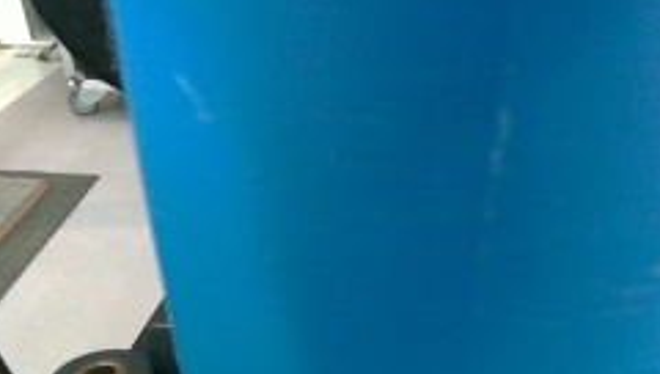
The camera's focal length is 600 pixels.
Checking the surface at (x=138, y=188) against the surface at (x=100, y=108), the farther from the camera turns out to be the surface at (x=100, y=108).
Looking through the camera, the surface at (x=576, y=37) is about 0.04 m away.
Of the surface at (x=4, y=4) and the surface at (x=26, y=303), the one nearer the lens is the surface at (x=26, y=303).
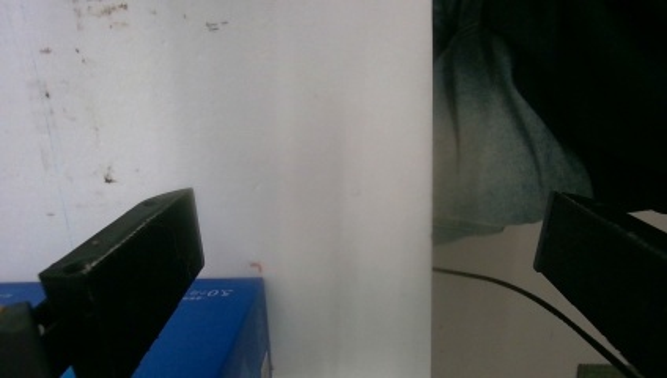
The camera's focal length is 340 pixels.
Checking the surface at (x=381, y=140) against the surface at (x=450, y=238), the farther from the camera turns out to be the surface at (x=450, y=238).
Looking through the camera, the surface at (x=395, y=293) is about 0.29 m away.
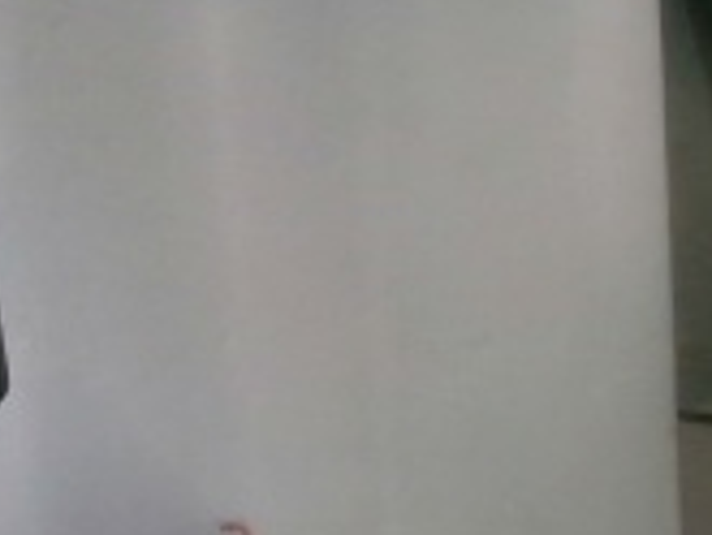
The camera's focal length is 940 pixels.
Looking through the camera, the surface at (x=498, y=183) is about 0.28 m away.
